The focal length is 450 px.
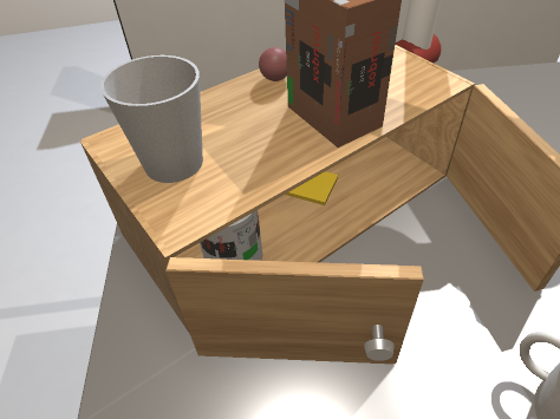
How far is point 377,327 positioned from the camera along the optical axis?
42.5 cm

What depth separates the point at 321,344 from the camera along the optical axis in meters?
0.465

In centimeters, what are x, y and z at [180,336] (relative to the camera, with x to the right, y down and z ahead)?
(-11.4, 14.7, 52.6)

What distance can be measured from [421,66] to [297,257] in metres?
0.313

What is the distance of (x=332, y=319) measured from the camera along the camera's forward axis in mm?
426

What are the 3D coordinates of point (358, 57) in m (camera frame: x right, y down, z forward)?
(0.075, -0.146, 0.417)

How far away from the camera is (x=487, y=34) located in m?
0.905

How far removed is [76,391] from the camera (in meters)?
1.274

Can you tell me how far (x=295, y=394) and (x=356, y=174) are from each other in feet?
1.137

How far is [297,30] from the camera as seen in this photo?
45.2 centimetres

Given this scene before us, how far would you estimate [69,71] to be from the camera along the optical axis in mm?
2472

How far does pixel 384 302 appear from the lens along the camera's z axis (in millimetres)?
398

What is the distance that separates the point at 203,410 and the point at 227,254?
6.43 inches

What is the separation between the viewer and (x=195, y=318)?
444 millimetres

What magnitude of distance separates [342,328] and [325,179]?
28.7 centimetres

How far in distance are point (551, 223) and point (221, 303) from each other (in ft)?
1.213

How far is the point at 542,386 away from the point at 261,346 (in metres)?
0.288

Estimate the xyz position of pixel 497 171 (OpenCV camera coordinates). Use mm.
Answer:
(280, -48, 556)
